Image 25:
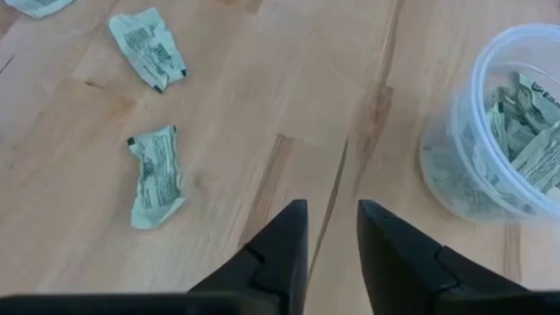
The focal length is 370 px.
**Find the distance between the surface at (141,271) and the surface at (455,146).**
Approximately 0.176 meters.

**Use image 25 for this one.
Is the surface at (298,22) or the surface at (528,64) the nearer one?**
The surface at (528,64).

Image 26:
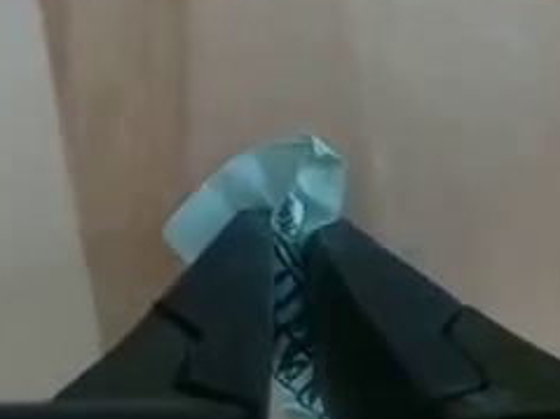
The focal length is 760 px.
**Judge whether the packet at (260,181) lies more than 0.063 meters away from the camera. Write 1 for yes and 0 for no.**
1

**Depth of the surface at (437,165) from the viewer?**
Approximately 0.107 meters.

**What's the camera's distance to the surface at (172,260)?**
Approximately 0.112 meters.

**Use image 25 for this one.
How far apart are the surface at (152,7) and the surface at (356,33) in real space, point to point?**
Approximately 0.142 meters.

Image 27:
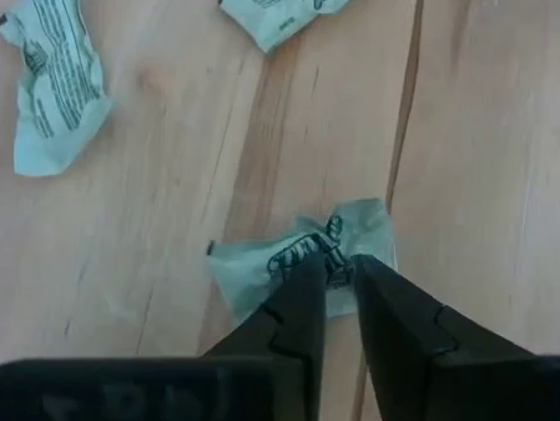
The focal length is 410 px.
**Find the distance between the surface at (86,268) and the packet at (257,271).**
Approximately 0.049 meters.

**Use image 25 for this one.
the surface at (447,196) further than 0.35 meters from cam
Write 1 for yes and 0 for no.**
0

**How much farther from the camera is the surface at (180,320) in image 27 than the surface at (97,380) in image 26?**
0.048 meters.

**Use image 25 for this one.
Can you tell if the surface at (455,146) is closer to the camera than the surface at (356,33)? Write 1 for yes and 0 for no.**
1

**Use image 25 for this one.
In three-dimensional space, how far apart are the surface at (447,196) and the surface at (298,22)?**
Approximately 0.157 meters.

